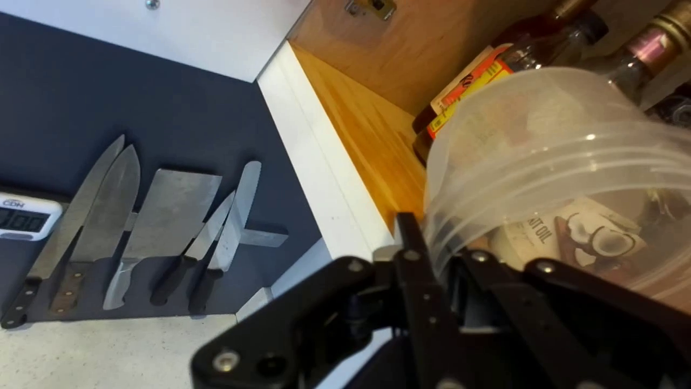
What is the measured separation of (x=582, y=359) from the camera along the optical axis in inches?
2.99

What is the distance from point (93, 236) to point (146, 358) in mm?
278

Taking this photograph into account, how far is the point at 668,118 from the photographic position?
334mm

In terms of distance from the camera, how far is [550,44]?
0.34 metres

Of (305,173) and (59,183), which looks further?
(59,183)

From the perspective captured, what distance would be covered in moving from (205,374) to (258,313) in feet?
0.07

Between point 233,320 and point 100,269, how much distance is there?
0.34m

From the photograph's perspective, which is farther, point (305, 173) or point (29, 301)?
point (29, 301)

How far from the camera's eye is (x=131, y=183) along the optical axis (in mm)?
440

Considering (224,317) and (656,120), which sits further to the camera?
(224,317)

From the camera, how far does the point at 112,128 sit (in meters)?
0.38

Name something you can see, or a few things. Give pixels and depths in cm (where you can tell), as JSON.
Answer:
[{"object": "shelf", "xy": [351, 129], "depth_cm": 32.3}, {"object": "container", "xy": [540, 114]}]

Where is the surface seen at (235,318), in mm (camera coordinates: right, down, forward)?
(-234, 254, 819)

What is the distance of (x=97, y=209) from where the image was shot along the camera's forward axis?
1.471 feet

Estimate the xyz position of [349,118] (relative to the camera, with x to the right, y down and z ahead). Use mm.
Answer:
(1, -67, 340)

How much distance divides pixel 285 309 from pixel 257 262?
0.62 m

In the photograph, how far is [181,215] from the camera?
51.4cm

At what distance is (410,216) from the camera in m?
0.16
